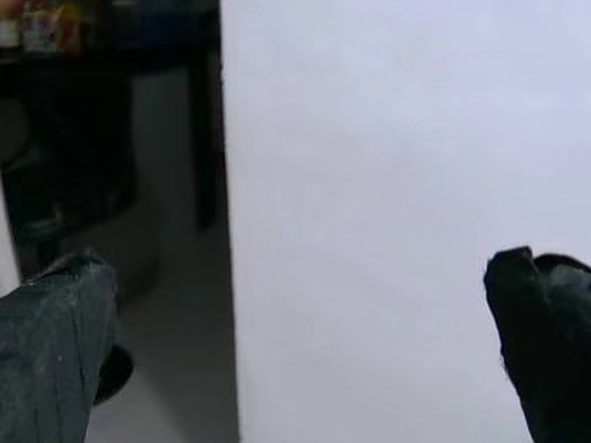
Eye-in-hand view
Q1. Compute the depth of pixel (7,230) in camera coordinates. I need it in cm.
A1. about 100.5 centimeters

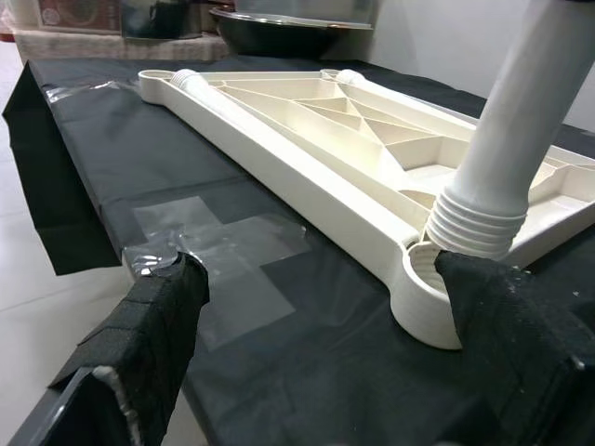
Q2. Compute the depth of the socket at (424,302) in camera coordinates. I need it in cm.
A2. about 19.4 centimeters

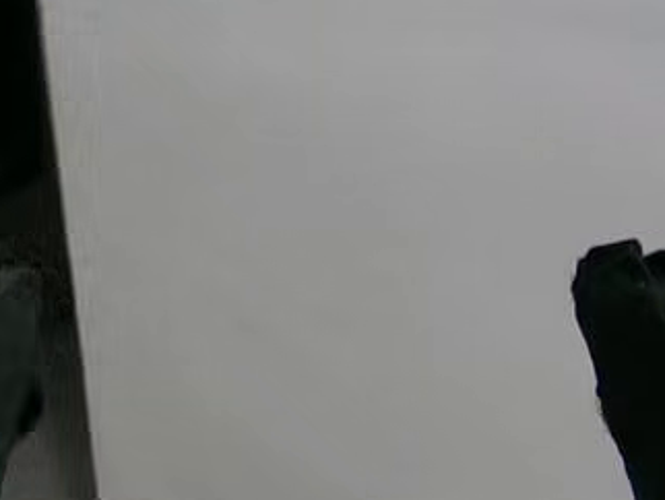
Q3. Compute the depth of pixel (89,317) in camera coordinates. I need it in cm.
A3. about 78.3 centimeters

